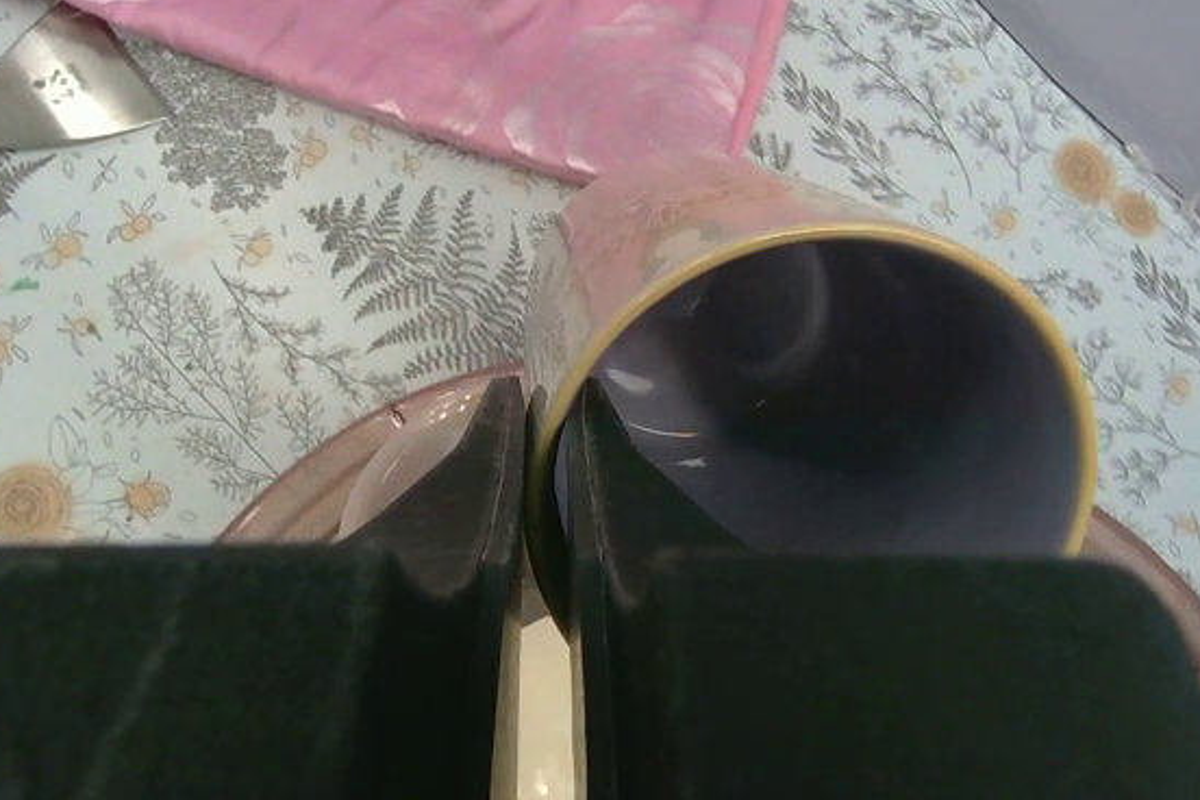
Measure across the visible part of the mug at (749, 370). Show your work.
Actual size ≈ 8.2 cm
Edges: (531, 401), (1057, 328)
Apparent size = sqrt((1057 - 531)^2 + (401 - 328)^2) = 531 px
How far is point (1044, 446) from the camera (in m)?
0.143
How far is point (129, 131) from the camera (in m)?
0.443
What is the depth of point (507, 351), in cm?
44.4
